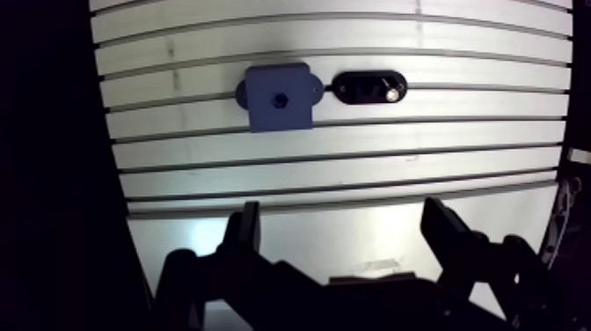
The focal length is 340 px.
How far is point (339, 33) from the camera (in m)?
0.422
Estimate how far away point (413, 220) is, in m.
0.522
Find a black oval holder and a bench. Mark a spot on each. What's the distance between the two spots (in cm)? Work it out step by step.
Black oval holder: pixel (356, 87), depth ≈ 43.8 cm
Bench: pixel (352, 167), depth ≈ 49.4 cm
Gap across the image ≈ 10.7 cm
Depth gap = 49.4 - 43.8 = 5.6 cm
Straight-line distance = √(gap across the image² + depth gap²) = √(10.7² + 5.6²) = 12.1 cm
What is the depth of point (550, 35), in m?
0.411
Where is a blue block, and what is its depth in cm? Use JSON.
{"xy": [278, 96], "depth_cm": 39.1}
